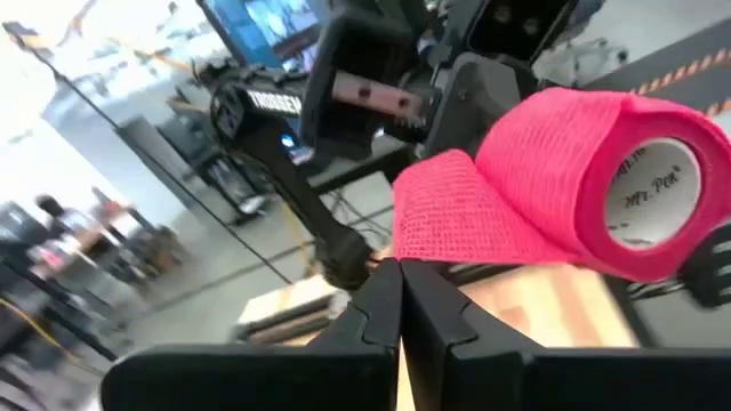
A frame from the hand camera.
Quick one: depth of point 94,182 (metres)?
Answer:
4.59 m
Point 102,164 vs point 45,315: how much deeper into the scene is the first (metres)?
Answer:
2.32 m
The roll at pixel 594,182 is it farther from camera than point 657,47? (yes/no)
Answer:
No
Between point 352,38 and point 387,206, which is at greater depth?
Answer:
Point 387,206
How far does the camera sit from point 122,109 (metres)?
Answer:
4.66 m
what is distance between the roll at pixel 594,182 and point 387,206
Use metres.
Answer:
2.79 m
Estimate how far point 45,315 lies from point 102,164 in the physical scene. Use metres.
Answer:
2.95 m
